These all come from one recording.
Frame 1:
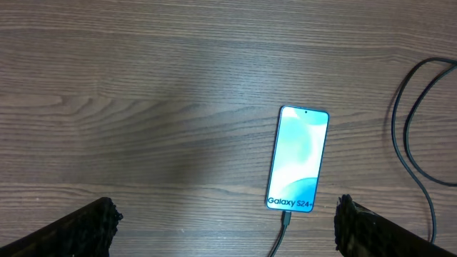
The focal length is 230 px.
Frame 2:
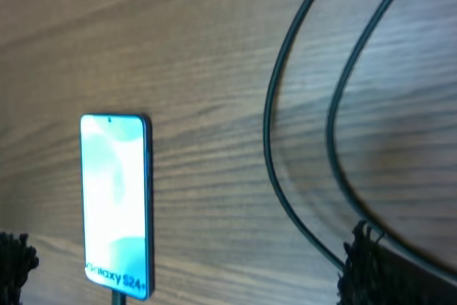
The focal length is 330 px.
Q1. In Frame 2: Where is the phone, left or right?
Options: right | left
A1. left

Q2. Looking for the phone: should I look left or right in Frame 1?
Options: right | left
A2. right

